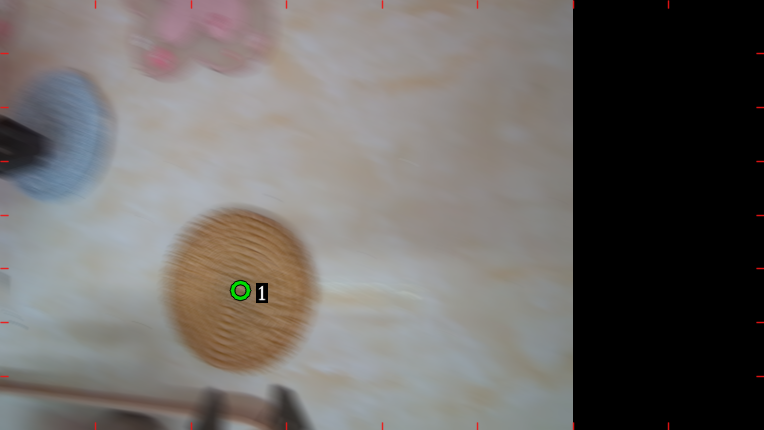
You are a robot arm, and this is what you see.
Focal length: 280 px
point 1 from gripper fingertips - 11 cm
